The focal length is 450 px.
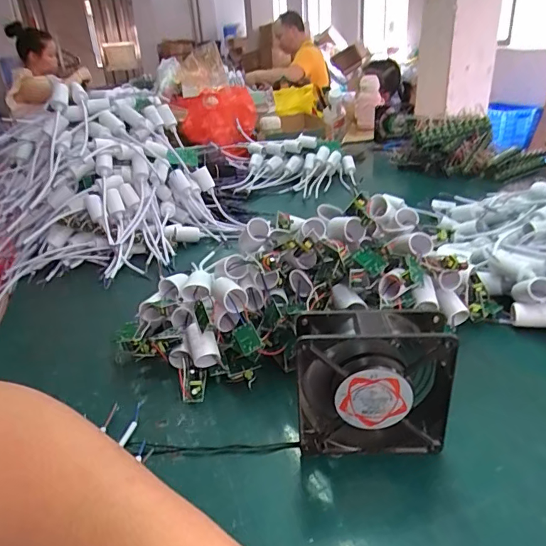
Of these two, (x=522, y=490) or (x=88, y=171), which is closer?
(x=522, y=490)

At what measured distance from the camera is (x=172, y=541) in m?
0.203

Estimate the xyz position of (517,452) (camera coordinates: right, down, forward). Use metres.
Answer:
(0.203, 0.149, 0.374)

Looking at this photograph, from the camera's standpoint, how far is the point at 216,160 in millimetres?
1107

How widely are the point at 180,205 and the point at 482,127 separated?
77.6cm

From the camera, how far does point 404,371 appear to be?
344mm

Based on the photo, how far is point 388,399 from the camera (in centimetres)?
35.5

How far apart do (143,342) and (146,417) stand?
10.5 centimetres

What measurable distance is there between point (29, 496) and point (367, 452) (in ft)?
0.857

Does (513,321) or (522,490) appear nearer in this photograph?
(522,490)

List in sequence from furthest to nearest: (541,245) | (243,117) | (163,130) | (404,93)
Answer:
(404,93) > (243,117) > (163,130) > (541,245)

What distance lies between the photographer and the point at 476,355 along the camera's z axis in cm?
49.1

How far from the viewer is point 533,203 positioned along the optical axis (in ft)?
2.223

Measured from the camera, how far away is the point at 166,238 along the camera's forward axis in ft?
2.633

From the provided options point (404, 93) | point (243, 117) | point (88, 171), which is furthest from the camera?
point (404, 93)

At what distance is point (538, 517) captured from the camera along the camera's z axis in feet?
1.051

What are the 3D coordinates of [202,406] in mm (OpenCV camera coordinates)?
(-70, 133, 447)

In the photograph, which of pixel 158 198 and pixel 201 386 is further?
pixel 158 198

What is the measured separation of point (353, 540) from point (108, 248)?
0.616m

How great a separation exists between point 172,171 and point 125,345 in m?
0.446

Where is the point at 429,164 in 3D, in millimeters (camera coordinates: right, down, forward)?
(399, -277, 1146)

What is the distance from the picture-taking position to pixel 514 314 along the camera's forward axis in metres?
0.527

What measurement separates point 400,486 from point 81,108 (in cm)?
82.6
